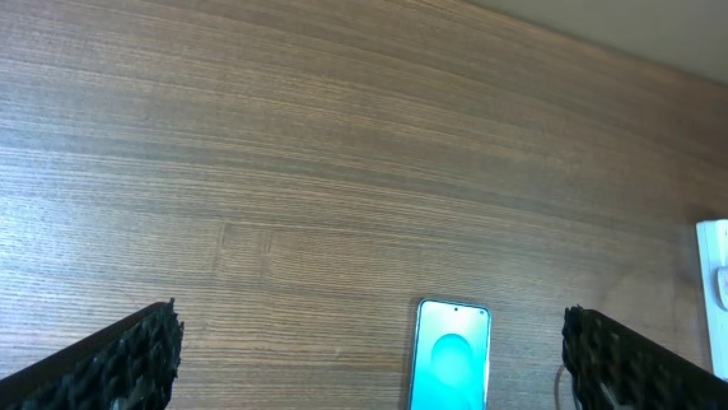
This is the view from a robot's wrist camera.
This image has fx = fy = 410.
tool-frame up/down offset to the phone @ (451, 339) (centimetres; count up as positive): -21
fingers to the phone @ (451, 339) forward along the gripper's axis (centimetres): 19
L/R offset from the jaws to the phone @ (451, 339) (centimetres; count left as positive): -6
